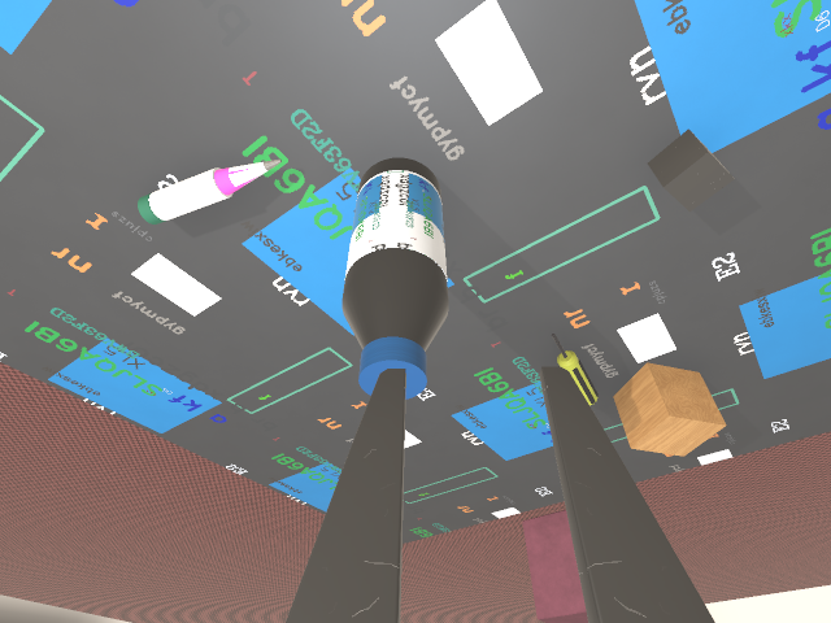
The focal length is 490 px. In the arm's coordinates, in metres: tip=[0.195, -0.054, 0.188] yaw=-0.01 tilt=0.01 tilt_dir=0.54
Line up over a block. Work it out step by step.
Block: pixel (690, 170)
Where the gripper would land: (439, 59)
Gap right in the picture ≈ 0.141 m
Gap up in the picture ≈ -0.054 m
Picture right, in the arm's axes = (cos(yaw), sin(yaw)) = (cos(-0.01), sin(-0.01)) = (1.000, -0.010)
Picture up, in the arm's axes = (-sin(yaw), cos(yaw)) = (0.010, 1.000)
Move = gap right × picture right + gap up × picture up = 0.141 × (1.000, -0.010) + (-0.054) × (0.010, 1.000) = (0.140, -0.055) m
Goal = tip + move = (0.195, -0.054) + (0.140, -0.055) = (0.335, -0.109) m
Distance to move = √(0.140² + (-0.055)²) = 0.150 m
Already lined up (within 0.02 m)? 0.150 ≥ 0.02, so no
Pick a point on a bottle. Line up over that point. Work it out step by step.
Bottle: pixel (396, 271)
Where the gripper would land: (439, 59)
Gap right in the picture ≈ -0.023 m
Gap up in the picture ≈ -0.057 m
Picture right, in the arm's axes = (cos(yaw), sin(yaw)) = (cos(-0.01), sin(-0.01)) = (1.000, -0.010)
Picture up, in the arm's axes = (-sin(yaw), cos(yaw)) = (0.010, 1.000)
Move = gap right × picture right + gap up × picture up = -0.023 × (1.000, -0.010) + (-0.057) × (0.010, 1.000) = (-0.024, -0.057) m
Goal = tip + move = (0.195, -0.054) + (-0.024, -0.057) = (0.171, -0.111) m
Distance to move = √((-0.024)² + (-0.057)²) = 0.062 m
Already lined up (within 0.02 m)? 0.062 ≥ 0.02, so no
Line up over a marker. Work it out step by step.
Marker: pixel (199, 191)
Where the gripper would land: (439, 59)
Gap right in the picture ≈ -0.145 m
Gap up in the picture ≈ -0.065 m
Picture right, in the arm's axes = (cos(yaw), sin(yaw)) = (cos(-0.01), sin(-0.01)) = (1.000, -0.010)
Picture up, in the arm's axes = (-sin(yaw), cos(yaw)) = (0.010, 1.000)
Move = gap right × picture right + gap up × picture up = -0.145 × (1.000, -0.010) + (-0.065) × (0.010, 1.000) = (-0.146, -0.064) m
Goal = tip + move = (0.195, -0.054) + (-0.146, -0.064) = (0.049, -0.118) m
Distance to move = √((-0.146)² + (-0.064)²) = 0.159 m
Already lined up (within 0.02 m)? 0.159 ≥ 0.02, so no
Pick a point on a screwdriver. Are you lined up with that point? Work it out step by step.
Screwdriver: pixel (578, 371)
Where the gripper would land: (439, 59)
Gap right in the picture ≈ 0.123 m
Gap up in the picture ≈ -0.254 m
Picture right, in the arm's axes = (cos(yaw), sin(yaw)) = (cos(-0.01), sin(-0.01)) = (1.000, -0.010)
Picture up, in the arm's axes = (-sin(yaw), cos(yaw)) = (0.010, 1.000)
Move = gap right × picture right + gap up × picture up = 0.123 × (1.000, -0.010) + (-0.254) × (0.010, 1.000) = (0.120, -0.255) m
Goal = tip + move = (0.195, -0.054) + (0.120, -0.255) = (0.315, -0.309) m
Distance to move = √(0.120² + (-0.255)²) = 0.282 m
Lined up (within 0.02 m)? 0.282 ≥ 0.02, so no
